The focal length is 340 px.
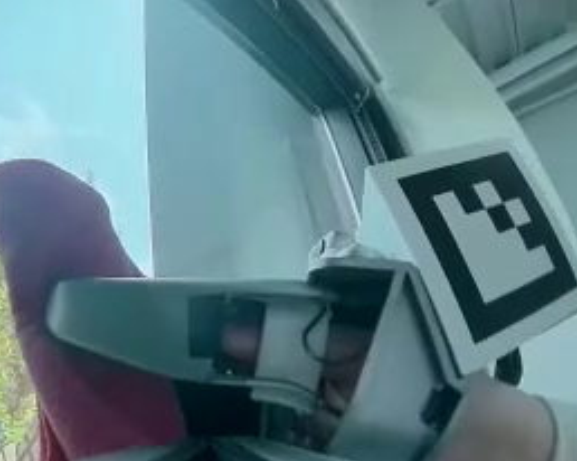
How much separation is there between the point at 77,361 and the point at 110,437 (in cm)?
3.4

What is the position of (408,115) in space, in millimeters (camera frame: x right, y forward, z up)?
(273, 761, 258)

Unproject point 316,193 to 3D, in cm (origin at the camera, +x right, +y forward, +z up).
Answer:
(6.6, 79.9, 8.6)

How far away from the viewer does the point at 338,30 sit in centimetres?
64.7

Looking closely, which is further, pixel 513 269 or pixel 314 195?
pixel 314 195

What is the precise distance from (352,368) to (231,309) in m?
0.05

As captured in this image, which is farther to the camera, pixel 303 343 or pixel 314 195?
pixel 314 195

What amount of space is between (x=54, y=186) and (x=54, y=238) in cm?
2.5

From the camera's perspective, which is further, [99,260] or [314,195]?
[314,195]

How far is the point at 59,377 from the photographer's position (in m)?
0.11

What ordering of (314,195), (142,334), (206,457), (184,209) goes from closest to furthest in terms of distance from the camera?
(206,457) < (142,334) < (314,195) < (184,209)

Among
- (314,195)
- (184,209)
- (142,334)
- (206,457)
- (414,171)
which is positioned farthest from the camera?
(184,209)

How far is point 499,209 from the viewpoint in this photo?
132 millimetres

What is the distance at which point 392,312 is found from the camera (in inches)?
4.48

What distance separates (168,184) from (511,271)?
1.22 m

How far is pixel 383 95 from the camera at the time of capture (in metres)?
0.80

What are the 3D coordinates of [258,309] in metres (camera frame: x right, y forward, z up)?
(-0.010, 0.114, -0.027)

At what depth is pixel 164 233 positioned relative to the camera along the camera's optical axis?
1.17 m

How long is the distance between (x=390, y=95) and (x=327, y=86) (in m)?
0.18

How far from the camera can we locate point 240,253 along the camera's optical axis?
0.90m

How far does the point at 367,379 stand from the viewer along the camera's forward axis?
0.356ft

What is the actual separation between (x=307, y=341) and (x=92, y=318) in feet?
0.26

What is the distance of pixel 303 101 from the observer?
780 mm
